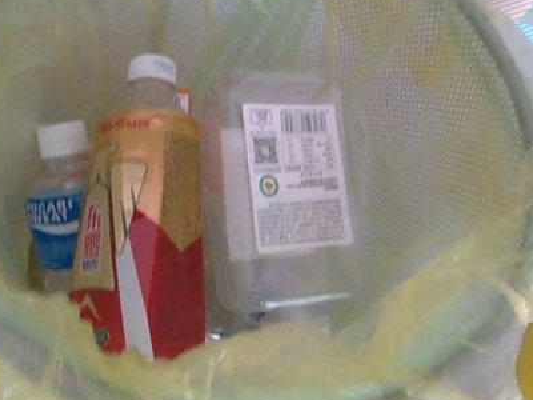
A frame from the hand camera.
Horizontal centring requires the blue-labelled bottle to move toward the right.
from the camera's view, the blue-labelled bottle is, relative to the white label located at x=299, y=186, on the left.
